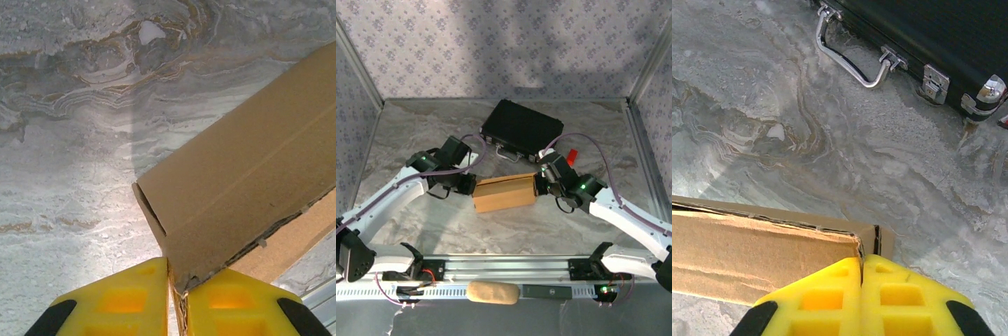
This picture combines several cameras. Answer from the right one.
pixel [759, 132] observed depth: 12.1 in
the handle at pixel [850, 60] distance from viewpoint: 12.0 in
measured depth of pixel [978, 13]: 8.4 in
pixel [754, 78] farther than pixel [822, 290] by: 10.5 in
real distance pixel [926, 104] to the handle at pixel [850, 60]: 4.0 in
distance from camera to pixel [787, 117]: 12.0 in
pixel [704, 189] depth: 11.9 in
